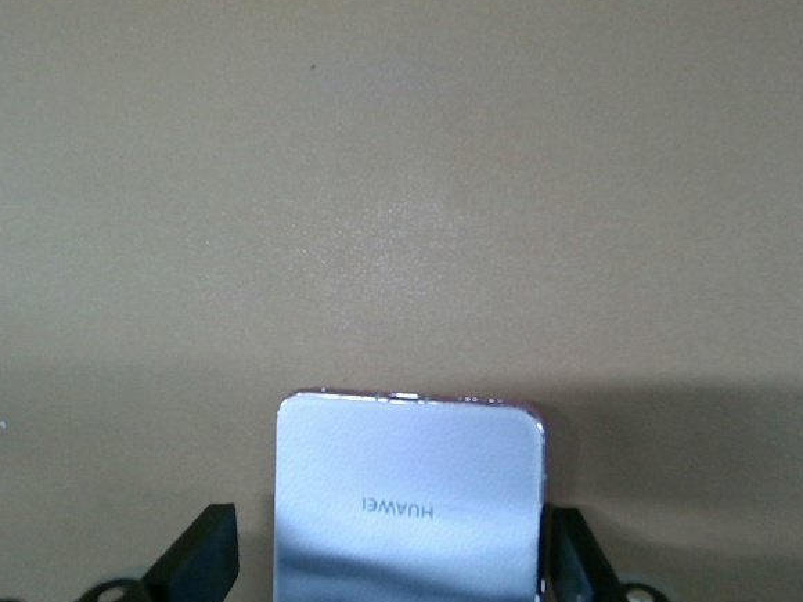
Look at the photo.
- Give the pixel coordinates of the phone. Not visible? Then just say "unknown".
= (406, 539)
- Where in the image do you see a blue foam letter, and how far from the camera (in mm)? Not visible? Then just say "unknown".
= unknown
